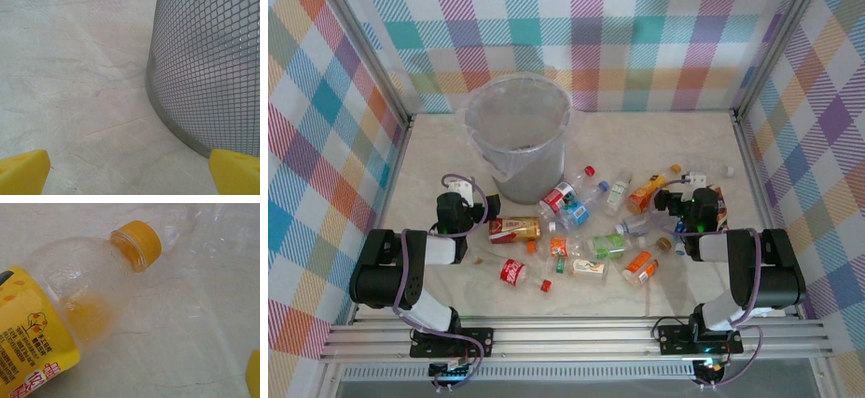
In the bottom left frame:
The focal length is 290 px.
Where does the orange-labelled bottle at (9, 330) sit, left or right, with respect to the gripper?
A) right
B) left

B)

Robot, how far forward along the tool axis is the orange-labelled bottle at (9, 330) from your fingertips?
A) 0.03 m
B) 0.09 m
C) 0.06 m
D) 0.04 m

A)

